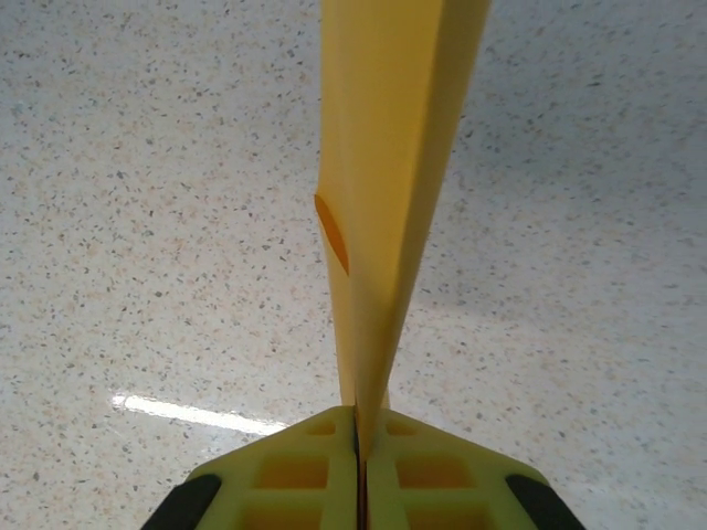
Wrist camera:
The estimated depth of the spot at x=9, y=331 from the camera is 261 mm.
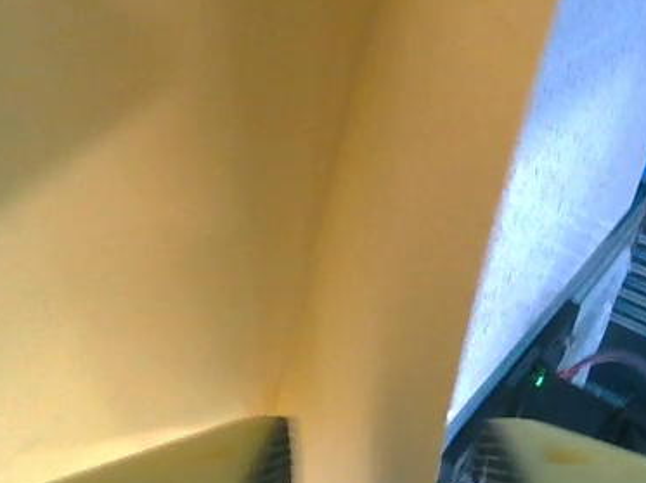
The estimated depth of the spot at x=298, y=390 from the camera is 188 mm.
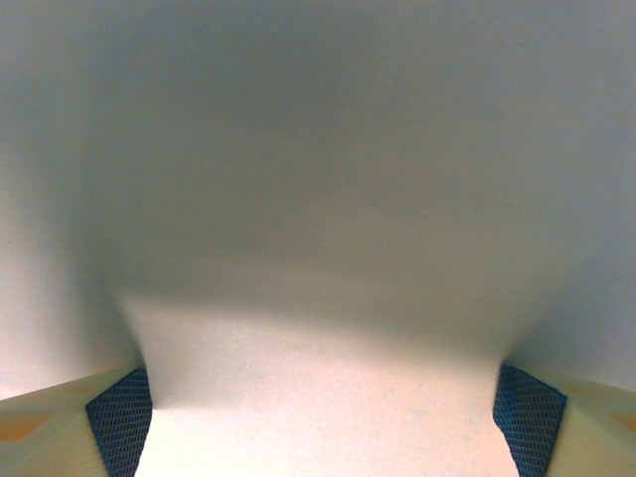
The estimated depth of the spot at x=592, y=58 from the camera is 67 mm.
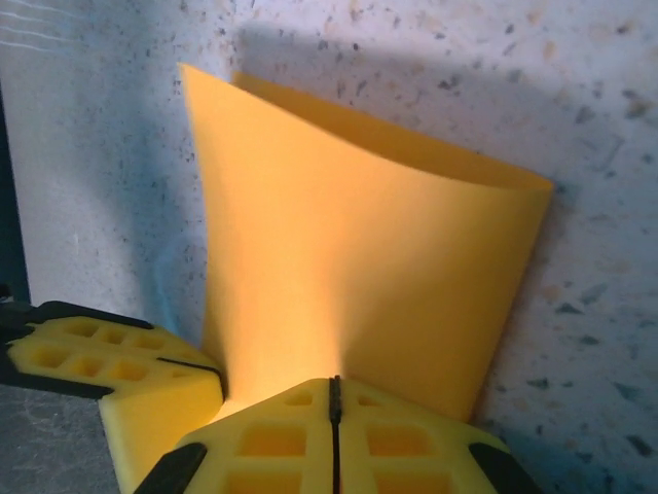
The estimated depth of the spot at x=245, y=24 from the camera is 108 mm.
